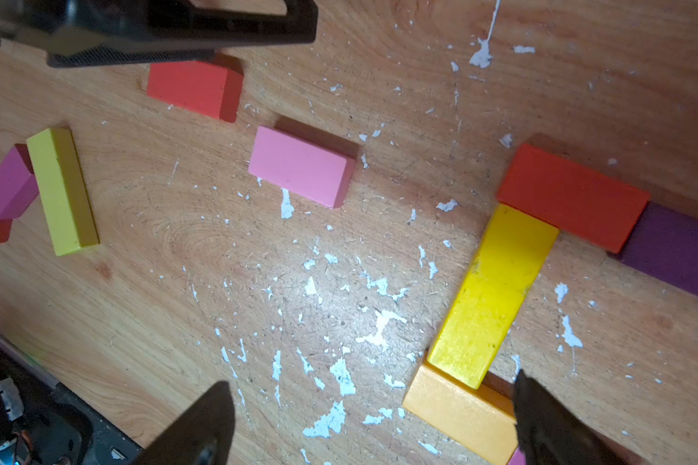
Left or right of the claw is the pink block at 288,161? left
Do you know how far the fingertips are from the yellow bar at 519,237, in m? roughly 0.103 meters
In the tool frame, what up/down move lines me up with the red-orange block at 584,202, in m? up 0.028 meters
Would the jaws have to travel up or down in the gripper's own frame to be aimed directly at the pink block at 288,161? up
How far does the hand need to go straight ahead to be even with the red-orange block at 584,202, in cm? roughly 7.3 centimeters
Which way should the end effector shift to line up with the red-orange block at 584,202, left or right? right
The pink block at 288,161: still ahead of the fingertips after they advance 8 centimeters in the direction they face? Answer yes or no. yes
